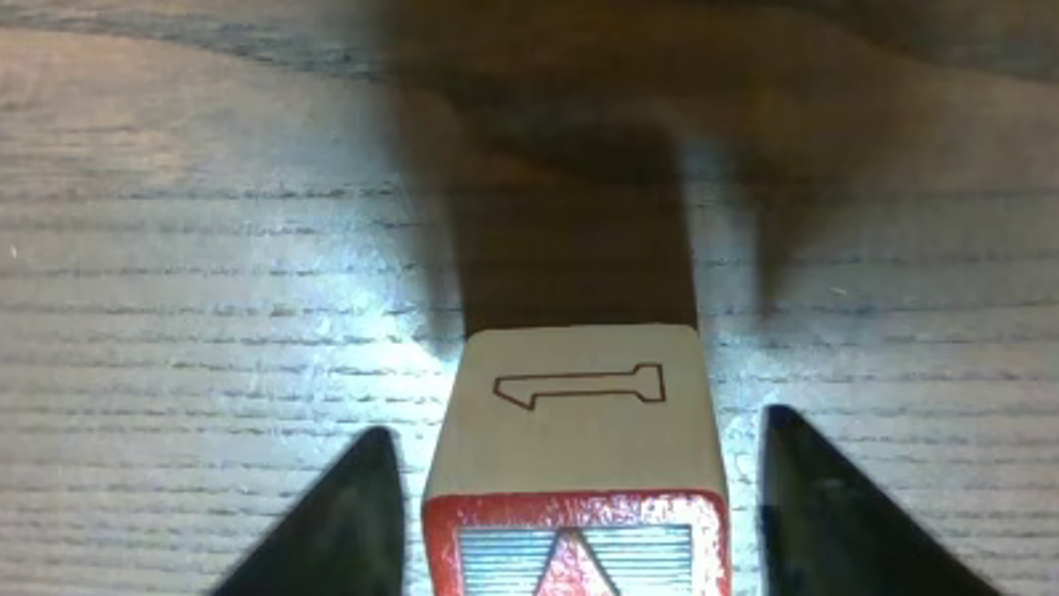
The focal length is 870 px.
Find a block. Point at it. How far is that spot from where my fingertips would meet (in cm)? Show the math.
Where the fingertips would meet: pixel (559, 496), depth: about 9.5 cm
Block: pixel (578, 493), depth: about 8.1 cm
Ahead = object depth - fingertip depth = 8.1 - 9.5 = -1.4 cm
Right of the fingertips: about 0.2 cm
Down from the fingertips: about -0.5 cm
Total distance = sqrt(ahead^2 + right^2 + down^2) = sqrt((-1.4)^2 + 0.2^2 + (-0.5)^2) = 1.5 cm
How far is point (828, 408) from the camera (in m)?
0.111
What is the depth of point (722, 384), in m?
0.111
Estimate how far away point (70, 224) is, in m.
0.107
